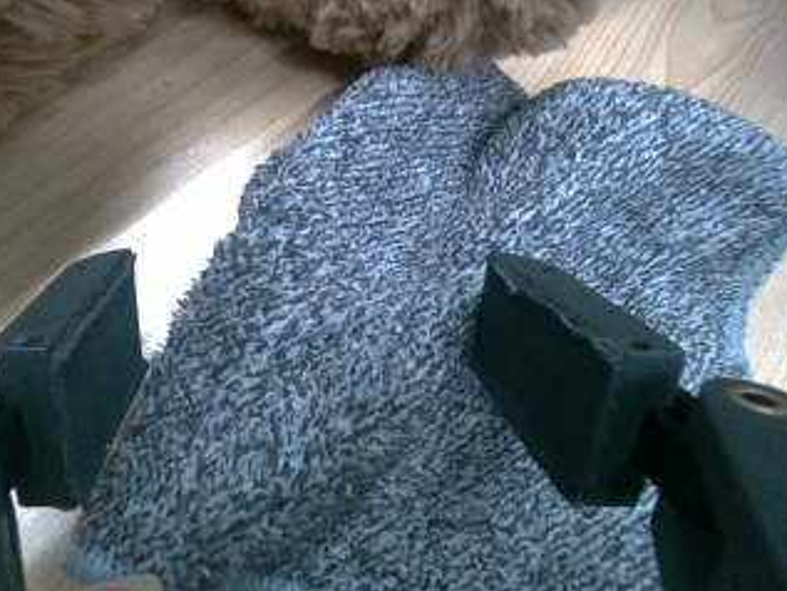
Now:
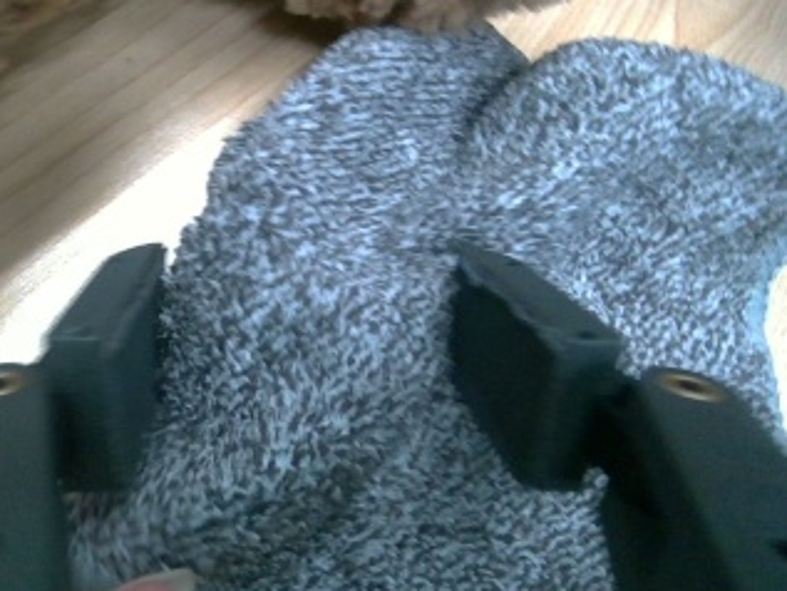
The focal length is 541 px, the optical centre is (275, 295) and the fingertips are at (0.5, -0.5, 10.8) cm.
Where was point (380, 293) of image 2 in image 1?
[386, 309]
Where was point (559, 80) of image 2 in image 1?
[557, 114]
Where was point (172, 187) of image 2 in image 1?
[204, 200]
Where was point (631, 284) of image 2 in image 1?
[623, 299]
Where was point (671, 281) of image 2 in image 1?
[659, 298]
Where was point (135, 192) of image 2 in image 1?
[171, 204]
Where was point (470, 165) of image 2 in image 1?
[478, 190]
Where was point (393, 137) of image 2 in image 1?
[408, 166]
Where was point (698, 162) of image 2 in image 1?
[682, 189]
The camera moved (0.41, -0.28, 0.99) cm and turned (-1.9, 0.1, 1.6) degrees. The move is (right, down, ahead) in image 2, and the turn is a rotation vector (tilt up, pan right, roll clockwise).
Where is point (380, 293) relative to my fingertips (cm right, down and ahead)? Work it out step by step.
Match in image 1: (386, 309)
Lens distortion: small
Without the rotation = (386, 309) rotated by (1.9, -0.1, -1.6) degrees = (385, 288)
Shift in x = 385 - 380 = 5 px, too small to triangulate
Depth ≈ 8.8 cm
Right of the camera = (x - centre x) × depth / focal length = (380 - 275) × 8.8 / 541 = 1.7 cm
Down from the camera = (y - centre y) × depth / focal length = (293 - 295) × 8.8 / 541 = 0.0 cm
Offset = (right, down, depth) - fingertips = (1.7, 0.0, 8.8) - (0.5, -0.5, 10.8) = (1.2, 0.5, -2.0) cm
Is that point where the fingertips would close? yes
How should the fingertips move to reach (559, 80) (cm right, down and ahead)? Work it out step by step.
Match in image 1: (557, 114)
Lens distortion: small
Without the rotation = (557, 114) rotated by (1.9, -0.1, -1.6) degrees = (554, 86)
Shift in y = 86 - 80 = 6 px, too small to triangulate
Depth ≈ 10.6 cm
Right of the camera = (x - centre x) × depth / focal length = (559 - 275) × 10.6 / 541 = 5.6 cm
Down from the camera = (y - centre y) × depth / focal length = (80 - 295) × 10.6 / 541 = -4.2 cm
Offset = (right, down, depth) - fingertips = (5.6, -4.2, 10.6) - (0.5, -0.5, 10.8) = (5.1, -3.7, -0.2) cm
Is that point where the fingertips would close? no
